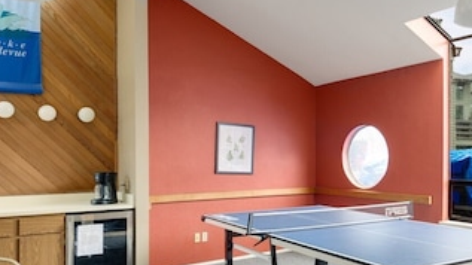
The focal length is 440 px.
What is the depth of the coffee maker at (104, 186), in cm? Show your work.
Endpoints: (104, 171), (104, 204)
Physical size ≈ 32.2 cm
Apparent size = 204 - 171 = 33 px
Depth = focal length * physical size / apparent size = 440 * 32.2 / 33 = 429.3 cm
